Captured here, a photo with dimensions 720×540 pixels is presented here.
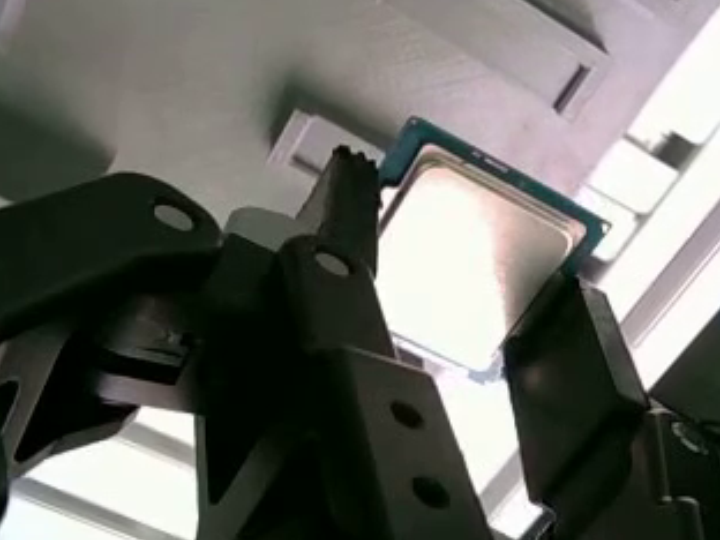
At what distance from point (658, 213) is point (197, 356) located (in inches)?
6.76

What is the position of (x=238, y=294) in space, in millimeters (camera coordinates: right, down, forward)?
(-15, 3, 113)

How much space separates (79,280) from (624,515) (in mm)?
71

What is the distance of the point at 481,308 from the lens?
0.156 meters

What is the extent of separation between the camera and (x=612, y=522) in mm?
113

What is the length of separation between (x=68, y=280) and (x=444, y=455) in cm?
4.2

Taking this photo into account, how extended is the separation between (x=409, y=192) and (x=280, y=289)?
44 mm

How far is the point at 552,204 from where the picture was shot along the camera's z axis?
151 mm

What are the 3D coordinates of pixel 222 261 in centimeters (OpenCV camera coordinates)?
(-1.7, -0.1, 11.6)

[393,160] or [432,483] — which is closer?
[432,483]

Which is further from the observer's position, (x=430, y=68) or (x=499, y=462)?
(x=499, y=462)

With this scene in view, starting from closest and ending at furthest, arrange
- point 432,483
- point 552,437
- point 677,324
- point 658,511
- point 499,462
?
point 432,483
point 658,511
point 552,437
point 677,324
point 499,462

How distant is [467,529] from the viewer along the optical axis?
80 millimetres

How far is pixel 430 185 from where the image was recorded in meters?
0.148

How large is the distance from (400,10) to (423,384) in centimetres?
13.5

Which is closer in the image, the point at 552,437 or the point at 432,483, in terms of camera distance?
the point at 432,483

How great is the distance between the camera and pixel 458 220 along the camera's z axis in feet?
0.493

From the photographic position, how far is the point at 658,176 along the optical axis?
0.244m

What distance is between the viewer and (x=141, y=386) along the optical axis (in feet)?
0.375

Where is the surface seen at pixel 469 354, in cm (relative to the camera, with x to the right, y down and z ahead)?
(1.9, 1.5, 15.9)

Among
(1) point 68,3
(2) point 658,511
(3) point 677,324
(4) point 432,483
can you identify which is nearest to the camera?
(4) point 432,483

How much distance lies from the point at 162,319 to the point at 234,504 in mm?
24

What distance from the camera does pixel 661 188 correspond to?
24.6 cm
